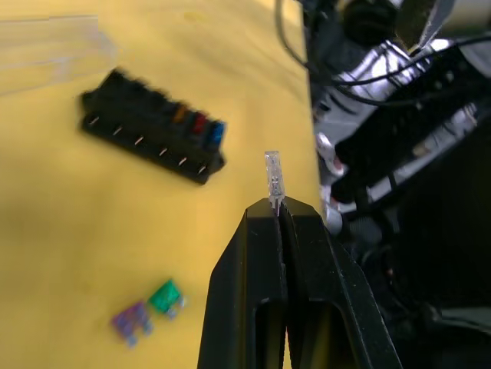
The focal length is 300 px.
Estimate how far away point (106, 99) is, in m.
0.18
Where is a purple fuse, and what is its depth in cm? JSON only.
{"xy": [130, 323], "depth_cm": 15.2}
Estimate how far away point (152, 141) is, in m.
0.20
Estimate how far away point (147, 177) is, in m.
0.21
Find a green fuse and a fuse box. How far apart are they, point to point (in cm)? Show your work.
Green fuse: at (163, 298), depth ~ 16.1 cm
Fuse box: at (152, 134), depth ~ 19.8 cm
Difference in the image plane ~ 9.4 cm
Depth difference = 19.8 - 16.1 = 3.7 cm
Straight-line distance = sqrt(difference in the image plane**2 + depth difference**2) = sqrt(9.4**2 + 3.7**2) = 10.1 cm
